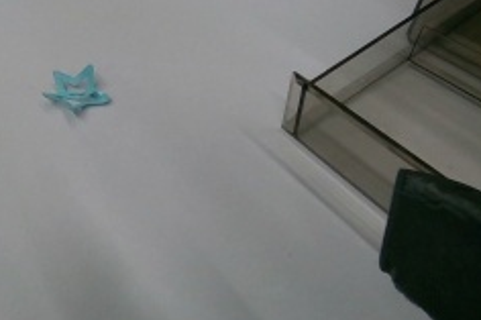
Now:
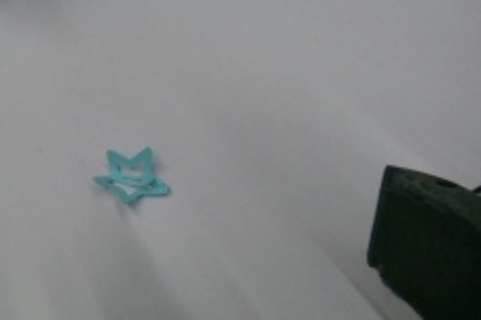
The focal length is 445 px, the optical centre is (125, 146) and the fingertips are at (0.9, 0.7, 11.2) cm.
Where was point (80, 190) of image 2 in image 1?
[31, 107]
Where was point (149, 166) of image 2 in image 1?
[92, 81]
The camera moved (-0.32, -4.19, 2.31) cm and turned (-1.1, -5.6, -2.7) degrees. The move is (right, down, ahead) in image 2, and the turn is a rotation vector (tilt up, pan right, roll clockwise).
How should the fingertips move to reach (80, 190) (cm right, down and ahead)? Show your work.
Same point in image 1: (31, 107)
Lens distortion: small
With the camera's turn undone = (31, 107) rotated by (1.1, 5.6, 2.7) degrees = (78, 96)
Disparity in y = 96 - 190 = -94 px
Pixels from centre = 96 - 146 = -50 px
Depth = (focal length × move down - pixels from centre × move ahead) / disparity = (445 × (-4.19) - (-50) × 2.31) / (-94) = (-1864.55 - (-115.5)) / (-94) = -1749.05 / (-94) = 18.6 cm
Right of the camera = (x - centre x) × depth / focal length = (80 - 125) × 18.6 / 445 = -1.9 cm
Down from the camera = (y - centre y) × depth / focal length = (190 - 146) × 18.6 / 445 = 1.8 cm
Offset = (right, down, depth) - fingertips = (-1.9, 1.8, 18.6) - (0.9, 0.7, 11.2) = (-2.8, 1.1, 7.4) cm
Between the fingers? no
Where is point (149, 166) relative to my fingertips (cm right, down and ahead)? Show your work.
Same point in image 1: (92, 81)
Lens distortion: small
With the camera's turn undone = (92, 81) rotated by (1.1, 5.6, 2.7) degrees = (139, 72)
Disparity in y = 72 - 166 = -94 px
Pixels from centre = 72 - 146 = -74 px
Depth = (focal length × move down - pixels from centre × move ahead) / disparity = (445 × (-4.19) - (-74) × 2.31) / (-94) = (-1864.55 - (-170.94)) / (-94) = -1693.61 / (-94) = 18.0 cm
Right of the camera = (x - centre x) × depth / focal length = (149 - 125) × 18.0 / 445 = 1.0 cm
Down from the camera = (y - centre y) × depth / focal length = (166 - 146) × 18.0 / 445 = 0.8 cm
Offset = (right, down, depth) - fingertips = (1.0, 0.8, 18.0) - (0.9, 0.7, 11.2) = (0.1, 0.1, 6.8) cm
Between the fingers? no
